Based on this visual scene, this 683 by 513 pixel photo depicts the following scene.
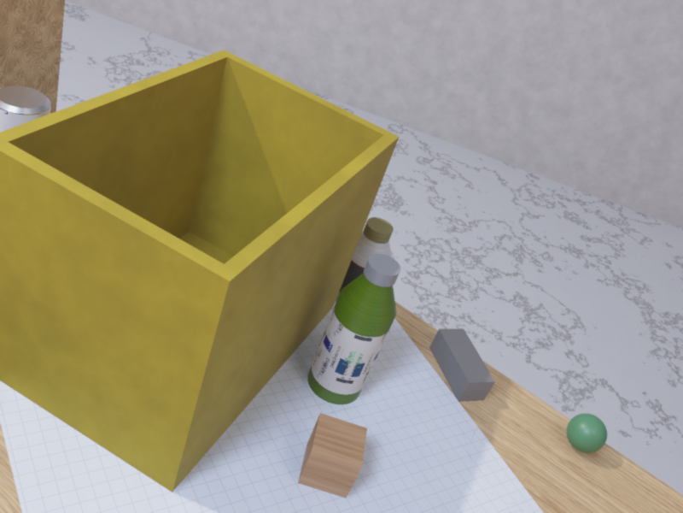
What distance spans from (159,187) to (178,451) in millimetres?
283

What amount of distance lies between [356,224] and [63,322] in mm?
290

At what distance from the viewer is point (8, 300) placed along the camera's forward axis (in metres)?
0.550

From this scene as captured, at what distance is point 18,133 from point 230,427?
0.299m

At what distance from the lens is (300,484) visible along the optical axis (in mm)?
611

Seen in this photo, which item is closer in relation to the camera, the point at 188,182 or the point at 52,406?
the point at 52,406

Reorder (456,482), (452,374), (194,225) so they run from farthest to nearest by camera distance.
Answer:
(194,225)
(452,374)
(456,482)

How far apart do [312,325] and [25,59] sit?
585 mm

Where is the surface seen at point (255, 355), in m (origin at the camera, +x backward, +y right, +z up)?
(-0.597, -0.071, -0.081)

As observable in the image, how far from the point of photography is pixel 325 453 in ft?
1.936

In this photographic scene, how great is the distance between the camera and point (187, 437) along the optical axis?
1.744 feet

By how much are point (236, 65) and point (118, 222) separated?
303 mm

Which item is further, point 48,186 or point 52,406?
point 52,406

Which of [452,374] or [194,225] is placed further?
[194,225]

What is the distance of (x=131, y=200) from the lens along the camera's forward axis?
26.86 inches

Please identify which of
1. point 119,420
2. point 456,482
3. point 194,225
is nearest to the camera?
point 119,420

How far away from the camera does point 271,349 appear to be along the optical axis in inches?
25.18

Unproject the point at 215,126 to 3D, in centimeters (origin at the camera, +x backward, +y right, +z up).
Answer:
(-75.6, -13.1, 13.6)

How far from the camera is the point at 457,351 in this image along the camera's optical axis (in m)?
0.768

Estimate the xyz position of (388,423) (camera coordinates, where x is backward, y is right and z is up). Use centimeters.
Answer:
(-69.7, 4.6, -16.1)

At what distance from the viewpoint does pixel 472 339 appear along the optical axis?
7.045ft

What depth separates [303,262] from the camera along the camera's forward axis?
589 millimetres

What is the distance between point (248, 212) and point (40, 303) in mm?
292
